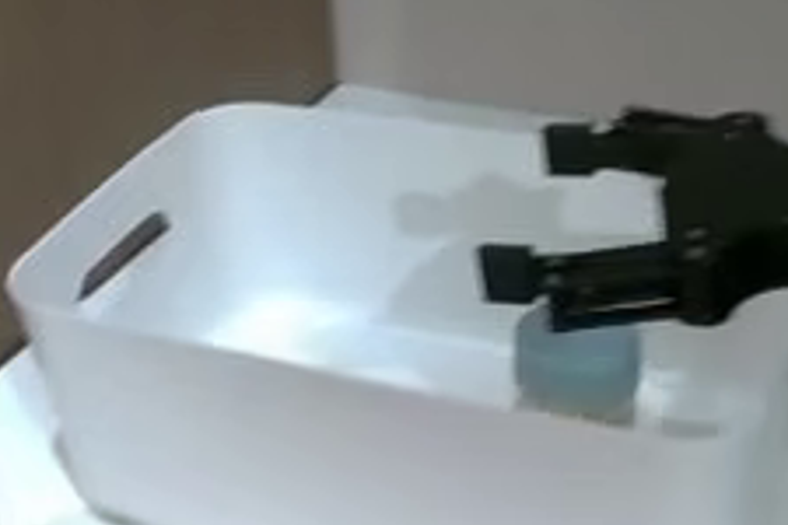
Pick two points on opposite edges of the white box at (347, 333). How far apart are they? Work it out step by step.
True size ≈ 30.2 cm
Edges: (38, 242), (777, 461)
Apparent size = sqrt((777 - 38)^2 + (461 - 242)^2) = 771 px
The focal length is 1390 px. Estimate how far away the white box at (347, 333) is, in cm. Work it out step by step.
Distance from the camera = focal length * true size / apparent size = 1390 * 30.2 / 771 = 54.4 cm
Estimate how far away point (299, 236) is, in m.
0.696
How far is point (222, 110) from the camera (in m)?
0.671
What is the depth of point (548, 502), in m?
0.459
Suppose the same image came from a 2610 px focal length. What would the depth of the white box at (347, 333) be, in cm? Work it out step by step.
Distance from the camera = focal length * true size / apparent size = 2610 * 30.2 / 771 = 102.2 cm
